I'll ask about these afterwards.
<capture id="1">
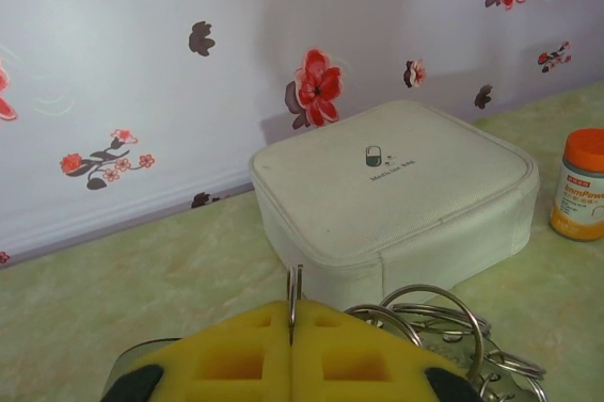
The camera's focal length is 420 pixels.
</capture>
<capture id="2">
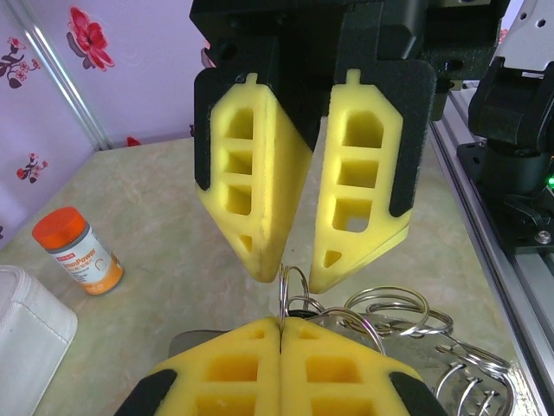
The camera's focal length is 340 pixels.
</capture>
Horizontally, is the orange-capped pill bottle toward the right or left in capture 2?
left

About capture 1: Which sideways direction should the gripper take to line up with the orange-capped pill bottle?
right

